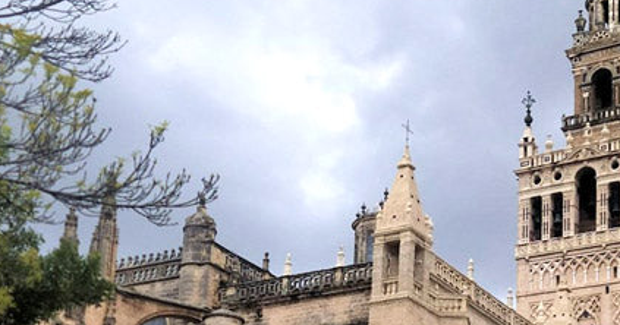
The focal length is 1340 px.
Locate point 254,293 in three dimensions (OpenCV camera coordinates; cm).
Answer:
(-159, 376, 3845)

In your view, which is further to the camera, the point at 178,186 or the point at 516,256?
the point at 516,256

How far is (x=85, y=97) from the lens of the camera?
11959 millimetres

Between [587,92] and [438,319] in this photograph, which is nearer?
[438,319]

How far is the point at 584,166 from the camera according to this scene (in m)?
56.7

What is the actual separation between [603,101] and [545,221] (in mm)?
7573

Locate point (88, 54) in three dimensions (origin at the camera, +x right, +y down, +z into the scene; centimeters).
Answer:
(-198, -96, 1218)

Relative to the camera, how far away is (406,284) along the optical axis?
1291 inches

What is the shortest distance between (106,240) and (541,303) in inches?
914

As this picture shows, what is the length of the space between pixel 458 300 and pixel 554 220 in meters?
23.6

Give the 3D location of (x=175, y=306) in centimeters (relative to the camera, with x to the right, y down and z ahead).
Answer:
(-384, 412, 3840)

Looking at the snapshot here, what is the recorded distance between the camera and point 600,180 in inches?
2195

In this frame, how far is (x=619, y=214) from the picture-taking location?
2181 inches

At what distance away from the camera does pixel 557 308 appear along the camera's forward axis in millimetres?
41391

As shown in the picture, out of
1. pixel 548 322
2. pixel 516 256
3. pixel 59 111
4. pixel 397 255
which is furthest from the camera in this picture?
pixel 516 256

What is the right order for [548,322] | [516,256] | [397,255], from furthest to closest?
[516,256] → [548,322] → [397,255]

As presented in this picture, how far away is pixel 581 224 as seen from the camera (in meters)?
56.7

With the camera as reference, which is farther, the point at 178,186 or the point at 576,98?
the point at 576,98

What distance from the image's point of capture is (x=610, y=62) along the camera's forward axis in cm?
5999

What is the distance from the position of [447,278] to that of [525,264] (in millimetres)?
21765

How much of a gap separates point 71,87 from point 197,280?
92.2 ft

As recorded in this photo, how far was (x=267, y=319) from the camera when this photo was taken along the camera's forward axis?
37.7 m

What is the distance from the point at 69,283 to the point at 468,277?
2483cm
